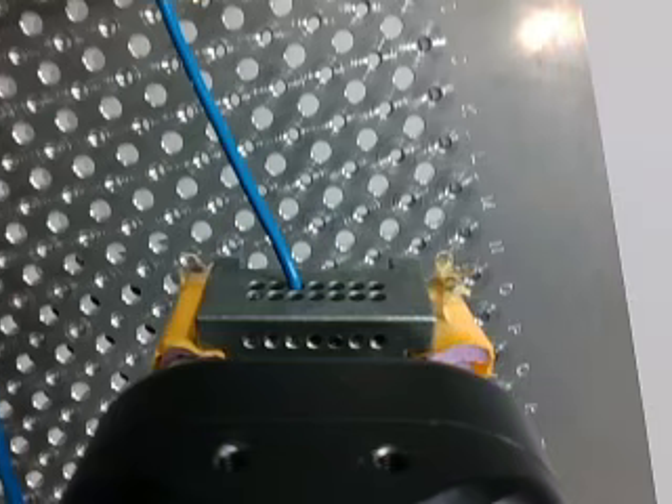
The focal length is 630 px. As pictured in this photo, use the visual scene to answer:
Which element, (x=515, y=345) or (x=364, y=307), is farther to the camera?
(x=515, y=345)

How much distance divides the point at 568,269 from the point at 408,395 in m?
0.247

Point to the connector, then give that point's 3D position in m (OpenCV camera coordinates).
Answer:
(309, 309), at (-0.005, 0.010, 0.110)

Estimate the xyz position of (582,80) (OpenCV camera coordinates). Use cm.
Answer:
(10.9, -7.6, 28.8)

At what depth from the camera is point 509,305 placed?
1.026 ft

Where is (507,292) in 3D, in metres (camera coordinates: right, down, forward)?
(0.084, 0.020, 0.312)

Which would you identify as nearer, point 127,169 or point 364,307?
point 364,307

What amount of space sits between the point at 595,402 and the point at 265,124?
0.214 meters

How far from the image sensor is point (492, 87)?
0.288 metres

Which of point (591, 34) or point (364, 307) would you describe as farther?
point (591, 34)

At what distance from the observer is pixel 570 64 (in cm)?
28.6

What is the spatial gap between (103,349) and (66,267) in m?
0.042

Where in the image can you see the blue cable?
[227, 148]

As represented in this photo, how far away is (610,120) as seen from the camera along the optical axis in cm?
30.1

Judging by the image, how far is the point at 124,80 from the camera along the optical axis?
26.8cm

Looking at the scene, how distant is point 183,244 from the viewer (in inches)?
11.29

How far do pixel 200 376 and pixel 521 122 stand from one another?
0.795 feet

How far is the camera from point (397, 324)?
0.360ft

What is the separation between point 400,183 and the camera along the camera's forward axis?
0.299 m
